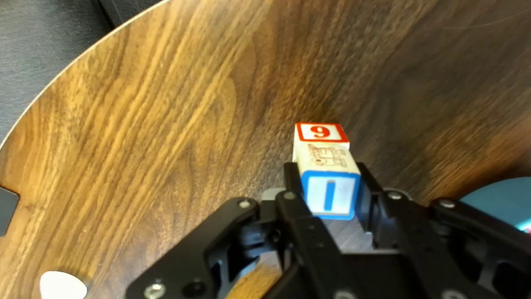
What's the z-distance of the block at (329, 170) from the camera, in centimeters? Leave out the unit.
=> 14.6
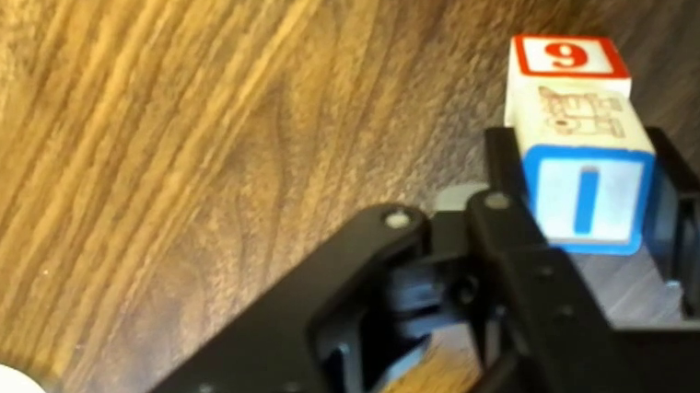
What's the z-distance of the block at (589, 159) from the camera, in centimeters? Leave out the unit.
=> 14.5
